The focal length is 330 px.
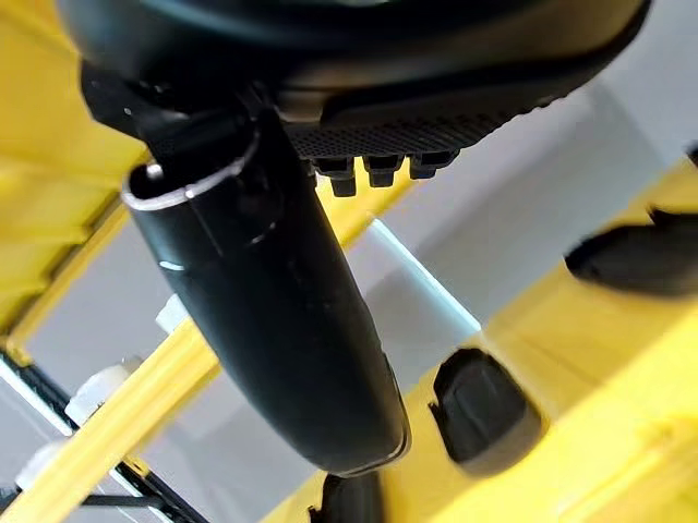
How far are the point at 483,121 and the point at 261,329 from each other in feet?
0.187

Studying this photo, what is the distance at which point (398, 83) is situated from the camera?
0.167 feet

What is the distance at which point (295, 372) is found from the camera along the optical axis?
0.219 ft

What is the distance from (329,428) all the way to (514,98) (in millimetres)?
75

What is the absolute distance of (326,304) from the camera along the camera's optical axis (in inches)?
2.55

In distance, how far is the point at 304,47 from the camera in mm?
44

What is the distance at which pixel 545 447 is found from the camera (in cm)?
42.7

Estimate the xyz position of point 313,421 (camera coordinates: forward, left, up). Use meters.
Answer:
(0.073, 0.007, -0.033)

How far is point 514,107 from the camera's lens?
58mm

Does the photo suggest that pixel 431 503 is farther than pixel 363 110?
Yes

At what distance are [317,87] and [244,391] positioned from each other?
0.060 m

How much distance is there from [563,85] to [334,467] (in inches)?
3.72

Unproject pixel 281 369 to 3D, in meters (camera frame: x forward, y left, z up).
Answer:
(0.066, 0.013, -0.020)

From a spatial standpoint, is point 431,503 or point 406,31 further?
point 431,503

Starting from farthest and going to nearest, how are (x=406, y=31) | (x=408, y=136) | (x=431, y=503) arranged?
(x=431, y=503)
(x=408, y=136)
(x=406, y=31)

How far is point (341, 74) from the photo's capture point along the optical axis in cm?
4.9

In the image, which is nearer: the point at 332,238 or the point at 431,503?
the point at 332,238

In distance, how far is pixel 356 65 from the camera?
4.8 centimetres

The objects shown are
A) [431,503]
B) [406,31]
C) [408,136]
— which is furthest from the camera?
[431,503]

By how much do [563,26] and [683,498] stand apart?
443 millimetres

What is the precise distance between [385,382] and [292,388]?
0.024 metres

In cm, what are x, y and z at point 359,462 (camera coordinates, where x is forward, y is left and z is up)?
(8.4, -0.3, -4.9)

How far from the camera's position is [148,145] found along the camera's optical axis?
52 millimetres
